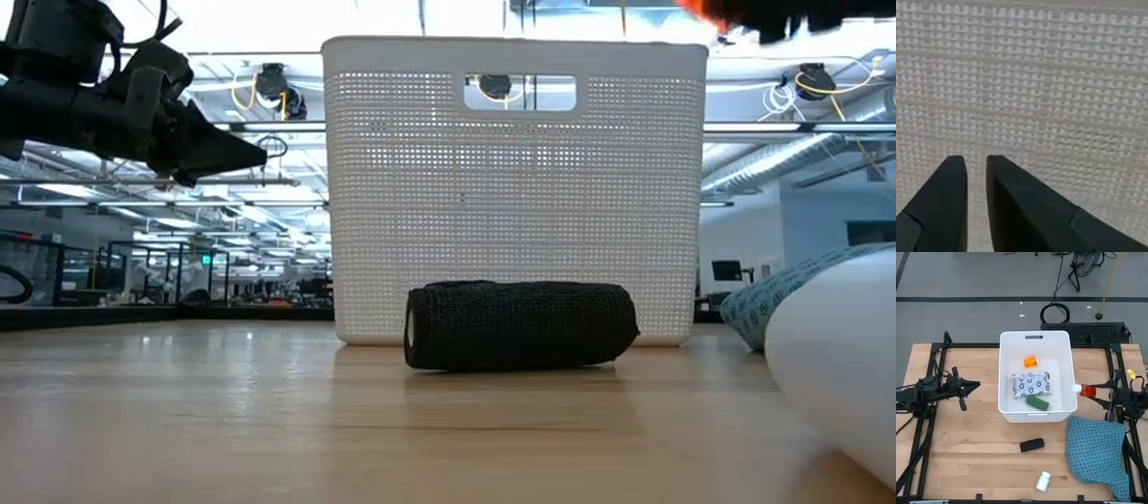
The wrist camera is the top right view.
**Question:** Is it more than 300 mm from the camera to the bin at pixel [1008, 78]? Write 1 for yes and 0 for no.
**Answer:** 0

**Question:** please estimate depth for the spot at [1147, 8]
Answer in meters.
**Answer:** It's about 0.164 m away.

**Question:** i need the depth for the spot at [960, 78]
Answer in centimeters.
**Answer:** The depth is 18.8 cm.

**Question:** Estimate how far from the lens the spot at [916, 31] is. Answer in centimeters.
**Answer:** About 17.7 cm from the camera.

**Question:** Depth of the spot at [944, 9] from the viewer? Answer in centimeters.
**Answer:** Roughly 17.1 cm from the viewpoint.

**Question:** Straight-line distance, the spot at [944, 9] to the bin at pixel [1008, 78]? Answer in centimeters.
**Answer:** Approximately 3.9 cm.

